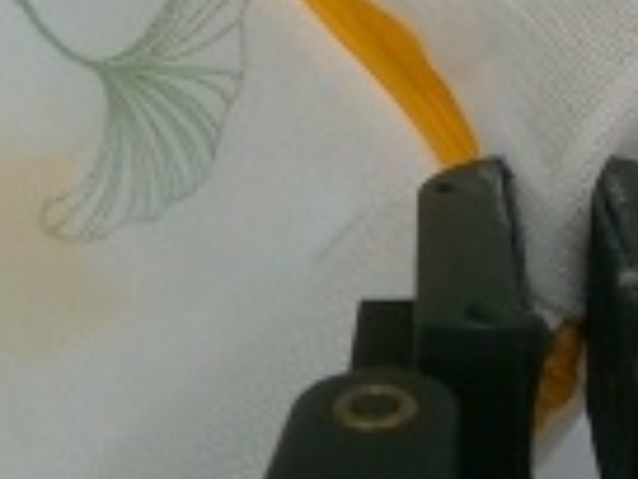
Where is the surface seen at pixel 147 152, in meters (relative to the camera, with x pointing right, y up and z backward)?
(-0.029, 0.015, -0.184)

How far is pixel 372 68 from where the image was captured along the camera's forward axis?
0.161 metres

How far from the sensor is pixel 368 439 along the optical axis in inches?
2.70

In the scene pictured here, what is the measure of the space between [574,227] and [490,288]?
2.2 cm

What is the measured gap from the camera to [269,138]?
17.2cm

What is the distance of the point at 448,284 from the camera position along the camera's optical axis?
8.2 cm

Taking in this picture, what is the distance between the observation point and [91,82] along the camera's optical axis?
0.194 meters

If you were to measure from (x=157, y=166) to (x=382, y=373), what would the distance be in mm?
114

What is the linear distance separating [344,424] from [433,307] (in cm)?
1.3

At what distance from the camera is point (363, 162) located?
158 mm

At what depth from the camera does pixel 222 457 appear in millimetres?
155

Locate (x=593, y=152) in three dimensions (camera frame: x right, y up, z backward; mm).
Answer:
(29, 9, -103)

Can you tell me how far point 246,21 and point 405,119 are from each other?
4.2cm

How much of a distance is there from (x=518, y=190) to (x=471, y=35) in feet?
0.088

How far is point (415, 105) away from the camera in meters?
0.151

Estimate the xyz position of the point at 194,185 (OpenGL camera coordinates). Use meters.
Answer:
(-0.020, 0.009, -0.178)

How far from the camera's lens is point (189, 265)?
0.174 m
